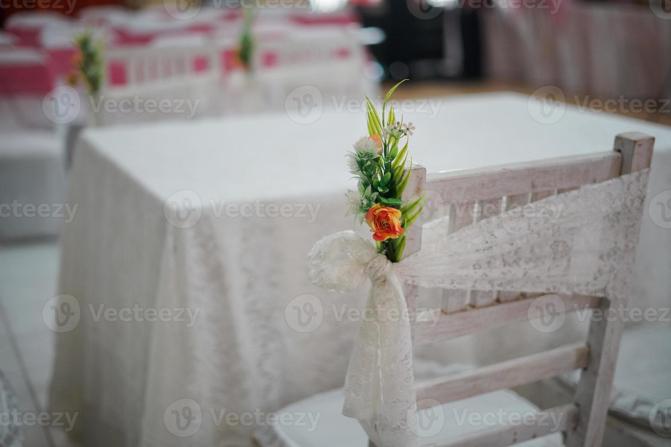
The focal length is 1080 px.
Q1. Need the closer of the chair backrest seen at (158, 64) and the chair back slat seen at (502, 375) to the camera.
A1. chair back slat

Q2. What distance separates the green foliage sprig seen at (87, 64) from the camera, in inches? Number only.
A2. 128.5

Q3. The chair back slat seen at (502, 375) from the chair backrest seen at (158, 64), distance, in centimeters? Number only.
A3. 207.3

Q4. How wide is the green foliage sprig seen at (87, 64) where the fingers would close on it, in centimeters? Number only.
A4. 8.9

